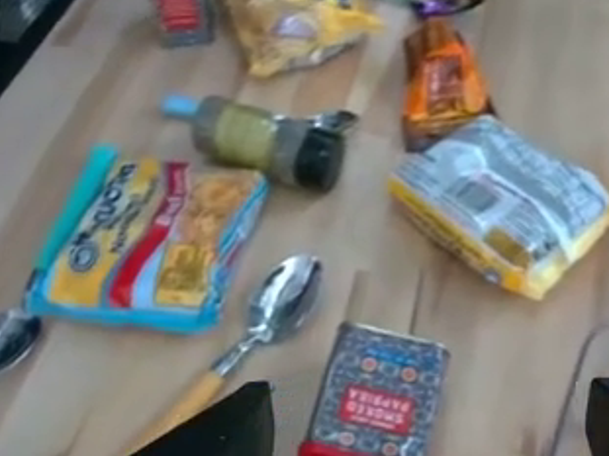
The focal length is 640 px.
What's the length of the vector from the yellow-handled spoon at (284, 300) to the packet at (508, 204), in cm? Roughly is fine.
16 cm or so.
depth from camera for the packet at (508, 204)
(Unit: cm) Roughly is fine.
Maybe 42 cm.
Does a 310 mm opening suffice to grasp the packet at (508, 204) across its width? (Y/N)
Y
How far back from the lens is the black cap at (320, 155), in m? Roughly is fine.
About 0.44 m from the camera.
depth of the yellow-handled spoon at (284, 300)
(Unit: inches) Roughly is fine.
Looks like 16 in.
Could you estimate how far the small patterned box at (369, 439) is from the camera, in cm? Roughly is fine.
Its depth is about 33 cm.
